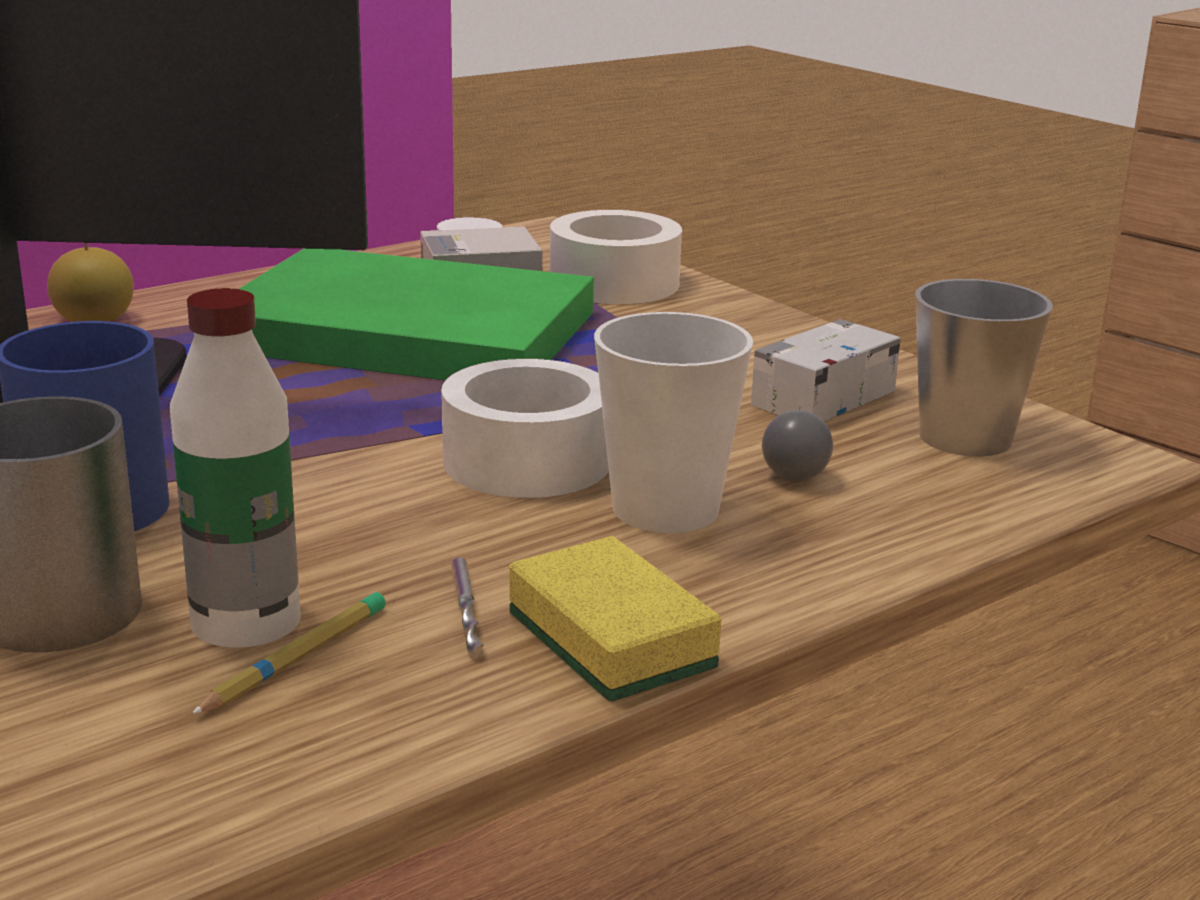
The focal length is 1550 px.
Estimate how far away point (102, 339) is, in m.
0.88
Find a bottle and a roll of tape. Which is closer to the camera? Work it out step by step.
Bottle: pixel (234, 479), depth ≈ 71.2 cm
Roll of tape: pixel (524, 439), depth ≈ 89.2 cm
Depths: 71.2 < 89.2
Closer to the camera: bottle
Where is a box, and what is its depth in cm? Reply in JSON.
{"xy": [825, 370], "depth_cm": 100.5}
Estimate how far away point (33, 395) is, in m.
0.81
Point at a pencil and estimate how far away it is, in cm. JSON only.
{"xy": [291, 653], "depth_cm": 72.9}
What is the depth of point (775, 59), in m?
6.81
